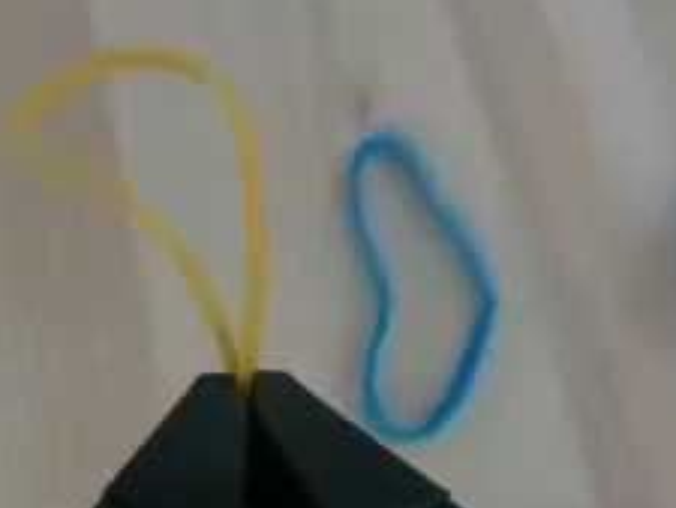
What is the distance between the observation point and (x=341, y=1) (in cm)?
26.7

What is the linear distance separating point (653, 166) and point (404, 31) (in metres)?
0.072

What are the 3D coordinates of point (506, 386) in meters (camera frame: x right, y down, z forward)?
(0.039, 0.032, 0.246)

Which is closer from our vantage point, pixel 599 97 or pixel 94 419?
pixel 94 419

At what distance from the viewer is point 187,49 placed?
256mm

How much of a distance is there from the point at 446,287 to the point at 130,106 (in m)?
0.092

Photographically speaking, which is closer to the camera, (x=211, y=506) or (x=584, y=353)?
(x=211, y=506)

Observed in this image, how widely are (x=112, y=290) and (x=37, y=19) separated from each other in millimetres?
78

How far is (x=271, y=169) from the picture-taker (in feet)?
0.823

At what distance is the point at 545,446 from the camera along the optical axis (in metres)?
0.244

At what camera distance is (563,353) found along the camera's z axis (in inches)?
9.87

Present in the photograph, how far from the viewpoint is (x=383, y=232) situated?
25.1 cm

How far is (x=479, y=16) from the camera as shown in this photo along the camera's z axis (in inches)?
10.68

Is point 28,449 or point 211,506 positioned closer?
point 211,506

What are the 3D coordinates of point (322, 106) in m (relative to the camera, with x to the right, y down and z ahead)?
(-0.005, -0.038, 0.258)

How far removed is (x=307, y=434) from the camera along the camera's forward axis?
0.294 feet

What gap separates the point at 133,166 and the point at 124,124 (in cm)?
1.2
